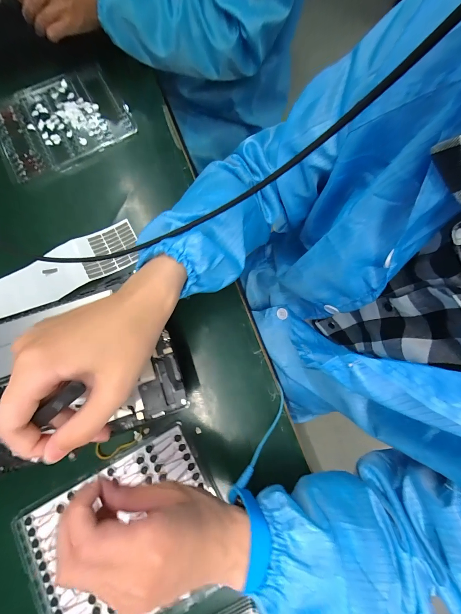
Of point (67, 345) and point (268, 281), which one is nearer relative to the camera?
point (67, 345)

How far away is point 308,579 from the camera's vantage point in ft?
0.722

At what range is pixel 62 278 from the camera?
0.347 m

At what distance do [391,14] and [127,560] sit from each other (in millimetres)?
416

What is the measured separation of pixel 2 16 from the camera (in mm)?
365

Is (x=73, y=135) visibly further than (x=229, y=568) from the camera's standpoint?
Yes

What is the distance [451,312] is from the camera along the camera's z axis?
234 millimetres

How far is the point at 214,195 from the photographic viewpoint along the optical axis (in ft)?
0.903

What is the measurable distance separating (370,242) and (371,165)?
69mm

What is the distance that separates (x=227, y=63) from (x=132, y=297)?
0.455 metres

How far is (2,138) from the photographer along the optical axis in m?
0.387

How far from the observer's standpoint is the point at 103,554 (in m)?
0.158

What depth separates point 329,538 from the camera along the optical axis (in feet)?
0.754

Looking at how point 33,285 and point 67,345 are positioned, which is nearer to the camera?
point 67,345

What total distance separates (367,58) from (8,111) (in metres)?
0.535

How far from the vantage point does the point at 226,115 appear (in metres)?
0.577

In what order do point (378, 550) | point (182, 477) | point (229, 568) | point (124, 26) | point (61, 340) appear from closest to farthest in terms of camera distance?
point (61, 340) < point (229, 568) < point (378, 550) < point (182, 477) < point (124, 26)

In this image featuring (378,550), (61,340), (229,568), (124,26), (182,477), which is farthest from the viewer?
(124,26)

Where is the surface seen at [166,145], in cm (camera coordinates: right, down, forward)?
(-10.4, -26.1, 39.9)

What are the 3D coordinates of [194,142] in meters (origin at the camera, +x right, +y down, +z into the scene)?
(-0.095, -0.431, 0.649)

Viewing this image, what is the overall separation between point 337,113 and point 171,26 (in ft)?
1.105

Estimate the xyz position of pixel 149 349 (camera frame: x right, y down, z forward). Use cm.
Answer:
(-6.0, 3.0, 18.7)

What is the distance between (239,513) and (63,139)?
1.820 feet
